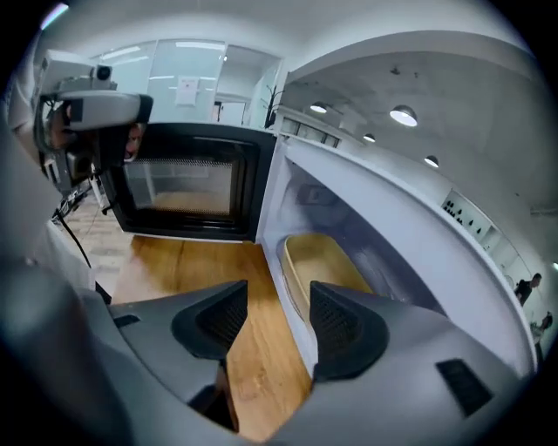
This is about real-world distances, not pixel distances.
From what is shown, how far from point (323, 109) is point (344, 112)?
2.915ft

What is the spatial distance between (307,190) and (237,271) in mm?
211

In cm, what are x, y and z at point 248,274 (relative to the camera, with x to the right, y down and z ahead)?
(-6.0, 10.3, 23.6)

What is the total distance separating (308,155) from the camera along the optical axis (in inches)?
5.38

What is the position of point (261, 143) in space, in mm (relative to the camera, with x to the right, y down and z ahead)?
(-28, -111, 173)

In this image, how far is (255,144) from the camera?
0.173 m

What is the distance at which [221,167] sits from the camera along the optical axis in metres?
0.195

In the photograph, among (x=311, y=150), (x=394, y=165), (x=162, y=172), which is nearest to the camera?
(x=311, y=150)

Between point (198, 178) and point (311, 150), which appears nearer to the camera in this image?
point (311, 150)

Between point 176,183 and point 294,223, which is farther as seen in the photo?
point 294,223

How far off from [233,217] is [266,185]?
0.319 ft

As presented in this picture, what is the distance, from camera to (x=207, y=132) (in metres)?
0.149

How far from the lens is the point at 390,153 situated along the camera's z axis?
4067 mm

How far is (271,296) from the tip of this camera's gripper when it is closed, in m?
0.136

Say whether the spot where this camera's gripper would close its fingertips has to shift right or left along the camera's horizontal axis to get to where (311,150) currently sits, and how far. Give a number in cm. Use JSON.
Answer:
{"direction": "right", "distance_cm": 4.1}

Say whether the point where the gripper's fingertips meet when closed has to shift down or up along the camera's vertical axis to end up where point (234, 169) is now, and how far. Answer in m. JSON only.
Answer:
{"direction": "up", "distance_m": 0.136}

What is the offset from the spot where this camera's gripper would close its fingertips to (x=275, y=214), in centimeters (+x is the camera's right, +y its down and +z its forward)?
(-0.2, -6.4, 14.7)

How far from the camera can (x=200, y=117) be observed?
1479 millimetres

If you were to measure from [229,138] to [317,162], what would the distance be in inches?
5.02

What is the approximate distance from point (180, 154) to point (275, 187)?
0.161 meters

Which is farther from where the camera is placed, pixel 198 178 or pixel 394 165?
pixel 394 165

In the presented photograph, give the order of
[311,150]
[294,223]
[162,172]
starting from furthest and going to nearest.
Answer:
[294,223] → [162,172] → [311,150]

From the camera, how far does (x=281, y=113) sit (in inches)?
148.87

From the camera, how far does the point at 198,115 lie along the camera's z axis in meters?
1.452

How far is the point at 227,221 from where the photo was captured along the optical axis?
0.852 feet

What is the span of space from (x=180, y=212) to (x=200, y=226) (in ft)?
0.164

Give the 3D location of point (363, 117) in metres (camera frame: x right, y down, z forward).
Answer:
(2.877, -3.599, 3.432)
